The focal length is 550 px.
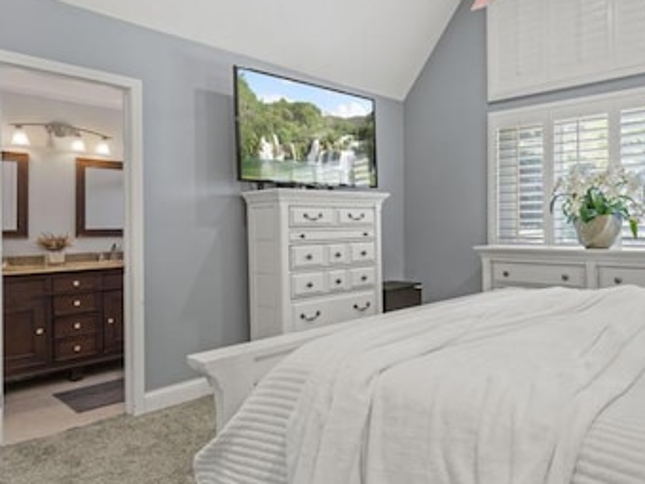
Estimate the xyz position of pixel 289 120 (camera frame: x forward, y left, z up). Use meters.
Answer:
(3.98, 0.21, 0.88)

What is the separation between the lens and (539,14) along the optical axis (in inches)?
159

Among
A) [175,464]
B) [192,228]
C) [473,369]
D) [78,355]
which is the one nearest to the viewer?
[473,369]

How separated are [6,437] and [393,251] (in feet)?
10.5

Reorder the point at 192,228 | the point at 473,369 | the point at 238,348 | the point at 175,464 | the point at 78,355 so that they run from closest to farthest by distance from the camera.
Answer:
the point at 473,369 < the point at 238,348 < the point at 175,464 < the point at 192,228 < the point at 78,355

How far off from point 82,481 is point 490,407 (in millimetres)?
2185

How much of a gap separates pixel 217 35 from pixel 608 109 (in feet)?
9.19

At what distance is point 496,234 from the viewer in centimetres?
443

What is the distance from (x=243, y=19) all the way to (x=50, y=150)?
237 centimetres

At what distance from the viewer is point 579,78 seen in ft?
12.6

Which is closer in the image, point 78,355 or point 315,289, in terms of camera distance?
point 315,289

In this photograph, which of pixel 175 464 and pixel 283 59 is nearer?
pixel 175 464

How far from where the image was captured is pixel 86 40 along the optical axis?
10.8 feet

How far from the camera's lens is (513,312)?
1811 mm

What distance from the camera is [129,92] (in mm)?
3449

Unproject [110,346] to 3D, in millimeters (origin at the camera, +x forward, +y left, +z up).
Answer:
(4637, 1631, -818)

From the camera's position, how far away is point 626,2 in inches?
141

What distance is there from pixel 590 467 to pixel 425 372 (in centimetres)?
40

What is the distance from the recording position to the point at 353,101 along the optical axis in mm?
4405

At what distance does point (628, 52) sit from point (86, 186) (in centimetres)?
469

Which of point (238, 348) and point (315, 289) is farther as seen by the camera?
point (315, 289)

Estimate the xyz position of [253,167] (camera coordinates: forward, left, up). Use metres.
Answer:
(3.82, 0.44, 0.51)

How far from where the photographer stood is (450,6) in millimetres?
4606
